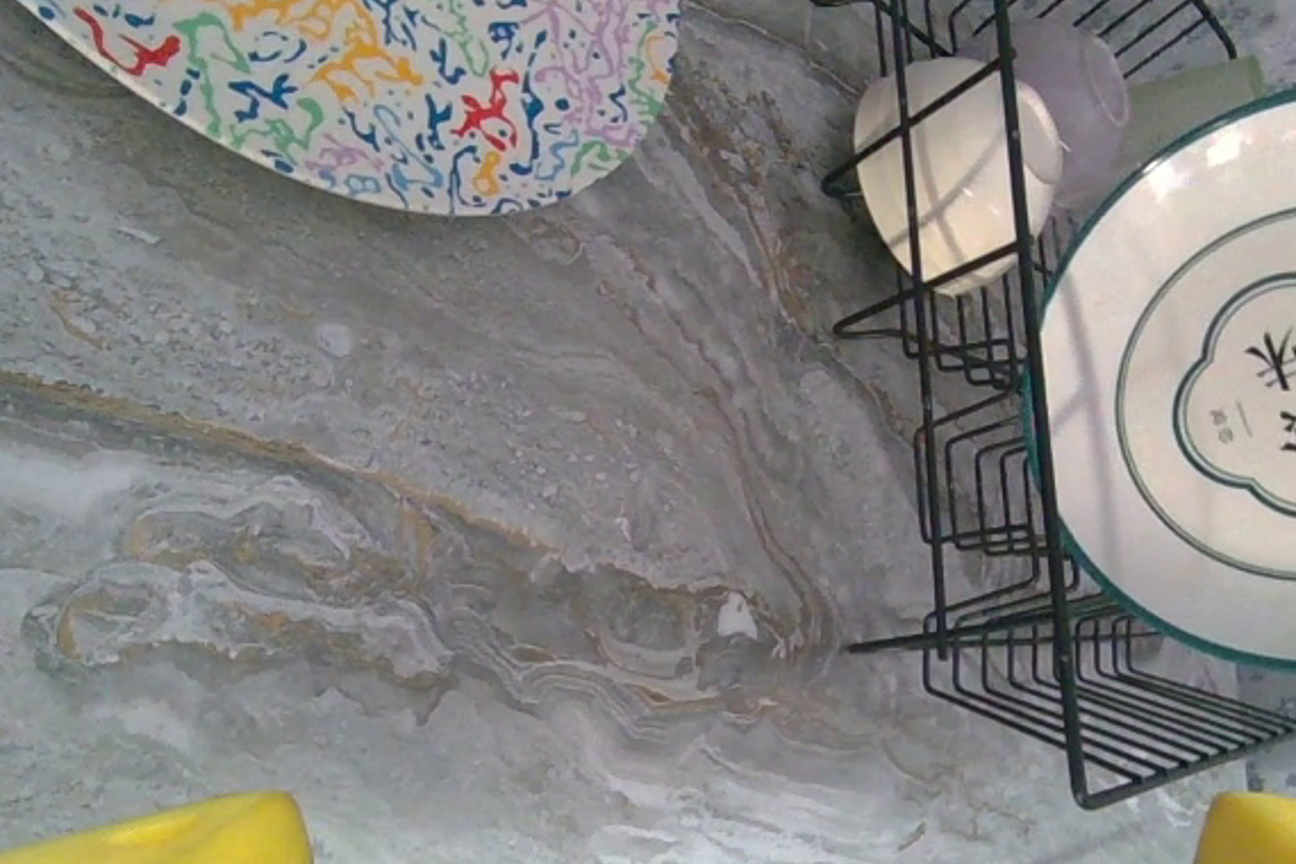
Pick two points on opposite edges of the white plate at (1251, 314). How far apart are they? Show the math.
Physical size: about 19.9 cm
Opposite edges: (1248, 108), (1248, 660)
Size in pixels = 660 - 108 = 552 px
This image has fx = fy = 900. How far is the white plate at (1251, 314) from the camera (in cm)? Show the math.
Depth = focal length * physical size / size in pixels = 900 * 19.9 / 552 = 32.4 cm
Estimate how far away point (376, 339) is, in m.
0.272
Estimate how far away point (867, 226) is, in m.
0.466
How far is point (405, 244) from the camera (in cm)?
28.3
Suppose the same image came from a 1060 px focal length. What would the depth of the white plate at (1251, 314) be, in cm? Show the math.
Depth = focal length * physical size / size in pixels = 1060 * 19.9 / 552 = 38.2 cm
